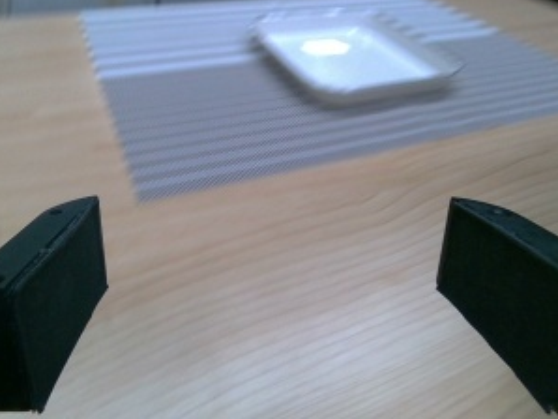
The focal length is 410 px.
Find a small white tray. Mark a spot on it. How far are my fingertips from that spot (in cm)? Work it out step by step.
Where the fingertips would meet: pixel (270, 221), depth: about 11.4 cm
Small white tray: pixel (358, 62), depth: about 37.6 cm
Forward = object depth - fingertip depth = 37.6 - 11.4 = 26.2 cm
Right of the fingertips: about 10.4 cm
Down from the fingertips: about -13.0 cm
Straight-line distance = sqrt(forward^2 + right^2 + down^2) = sqrt(26.2^2 + 10.4^2 + (-13.0)^2) = 31.0 cm
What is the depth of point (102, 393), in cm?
15.3
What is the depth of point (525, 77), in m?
0.384
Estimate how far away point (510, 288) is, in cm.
7.2
